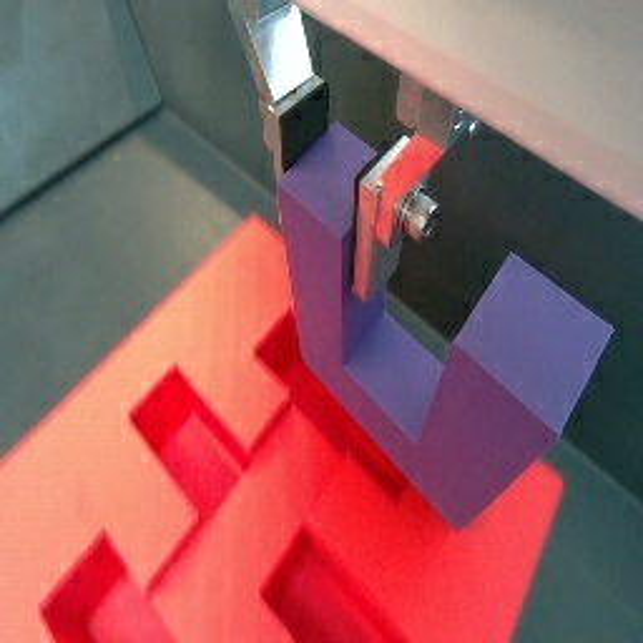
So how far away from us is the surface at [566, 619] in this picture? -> About 0.223 meters.
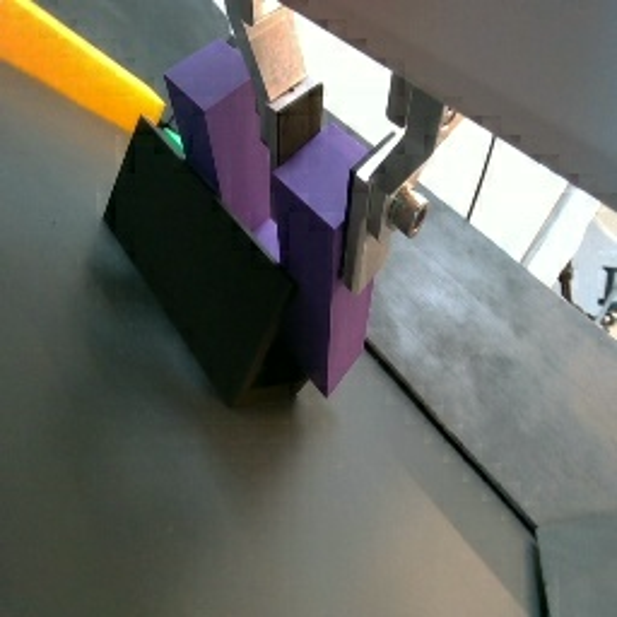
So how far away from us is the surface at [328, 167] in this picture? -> About 0.132 meters.
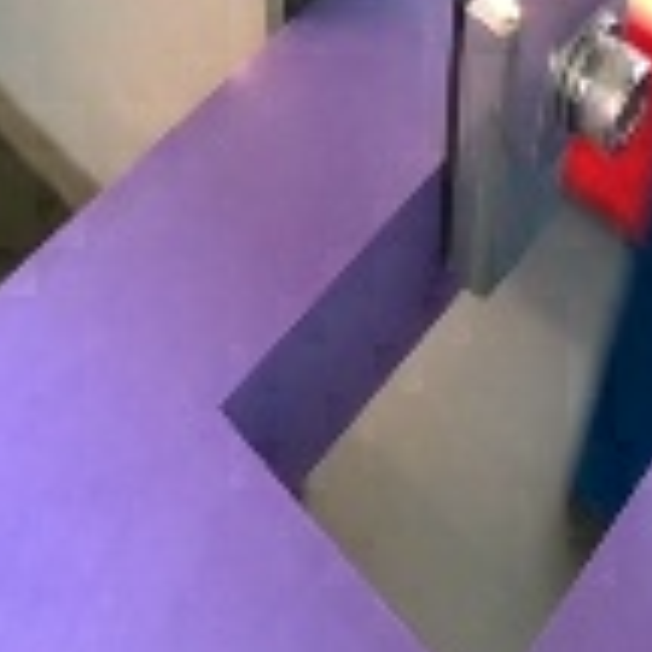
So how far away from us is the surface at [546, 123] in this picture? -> About 0.126 meters.
